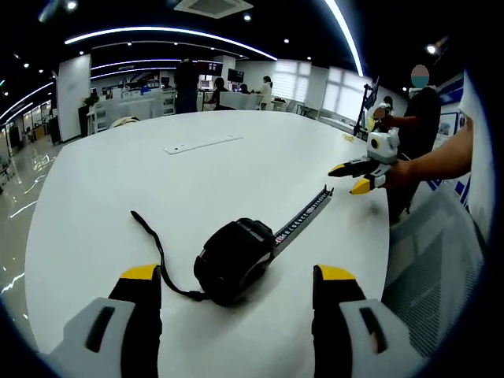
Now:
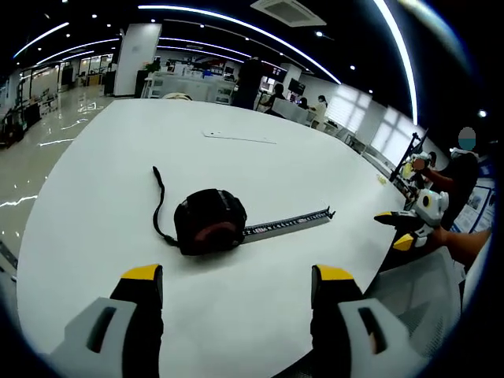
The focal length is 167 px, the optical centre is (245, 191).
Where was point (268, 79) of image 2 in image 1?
[206, 77]
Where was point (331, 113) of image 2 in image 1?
[275, 91]
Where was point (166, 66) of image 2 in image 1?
[104, 95]
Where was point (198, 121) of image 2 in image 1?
[155, 140]
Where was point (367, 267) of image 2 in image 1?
[380, 228]
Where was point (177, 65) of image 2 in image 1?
[114, 91]
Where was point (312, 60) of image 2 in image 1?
[244, 45]
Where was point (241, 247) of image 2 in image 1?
[270, 267]
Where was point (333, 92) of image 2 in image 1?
[272, 70]
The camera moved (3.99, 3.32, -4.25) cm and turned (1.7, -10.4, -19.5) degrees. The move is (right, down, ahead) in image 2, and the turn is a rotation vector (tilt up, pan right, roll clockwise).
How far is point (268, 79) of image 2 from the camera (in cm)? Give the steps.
Same point in image 1: (206, 77)
Lens distortion: too large to triangulate
Estimated depth: about 317.0 cm
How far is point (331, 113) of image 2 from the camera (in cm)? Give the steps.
Same point in image 1: (275, 91)
Lens distortion: too large to triangulate
Estimated depth: about 521.1 cm
